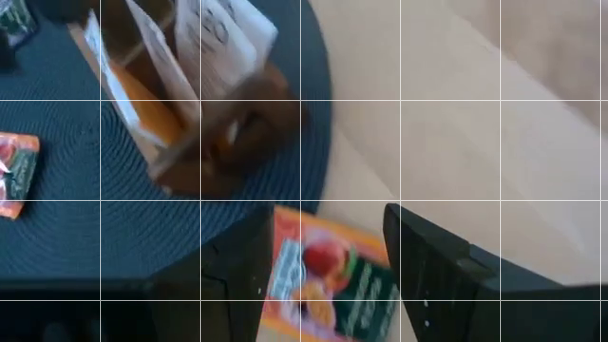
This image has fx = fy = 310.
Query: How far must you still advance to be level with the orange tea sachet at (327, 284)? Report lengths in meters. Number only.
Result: 0.034
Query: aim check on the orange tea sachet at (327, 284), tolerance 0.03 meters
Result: no
